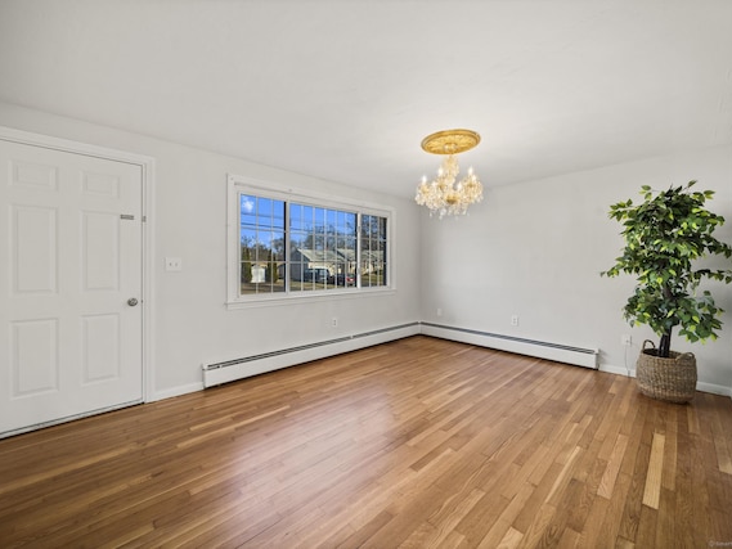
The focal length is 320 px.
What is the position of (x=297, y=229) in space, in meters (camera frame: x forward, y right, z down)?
(4.11, -0.89, -0.58)

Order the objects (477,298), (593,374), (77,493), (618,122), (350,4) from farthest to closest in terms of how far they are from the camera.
1. (477,298)
2. (593,374)
3. (618,122)
4. (77,493)
5. (350,4)

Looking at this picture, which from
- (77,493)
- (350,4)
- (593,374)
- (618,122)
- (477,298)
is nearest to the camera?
(350,4)

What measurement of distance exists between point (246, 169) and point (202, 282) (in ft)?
4.35

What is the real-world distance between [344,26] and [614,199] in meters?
3.66

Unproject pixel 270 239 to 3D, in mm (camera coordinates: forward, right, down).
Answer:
(3839, -1157, -419)

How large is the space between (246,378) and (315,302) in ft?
4.16

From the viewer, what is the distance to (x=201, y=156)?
126 inches

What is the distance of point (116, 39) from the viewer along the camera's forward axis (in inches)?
65.4

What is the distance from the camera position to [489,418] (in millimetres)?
2596

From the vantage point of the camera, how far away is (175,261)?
3.05 m

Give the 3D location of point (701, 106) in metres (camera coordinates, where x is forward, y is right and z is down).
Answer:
(2.28, 2.43, -1.22)

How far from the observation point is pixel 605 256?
3701 mm

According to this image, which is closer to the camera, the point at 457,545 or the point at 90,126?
the point at 457,545

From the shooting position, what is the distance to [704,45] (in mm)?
1662

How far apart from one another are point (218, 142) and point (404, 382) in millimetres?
3056

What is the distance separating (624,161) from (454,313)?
9.64ft

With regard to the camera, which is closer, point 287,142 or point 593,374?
point 287,142

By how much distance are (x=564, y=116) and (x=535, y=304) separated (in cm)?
262

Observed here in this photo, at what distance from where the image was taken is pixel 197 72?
1.93 meters

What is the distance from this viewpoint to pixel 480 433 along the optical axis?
2357 millimetres

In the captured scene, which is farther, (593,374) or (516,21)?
(593,374)

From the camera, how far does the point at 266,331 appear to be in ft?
12.3
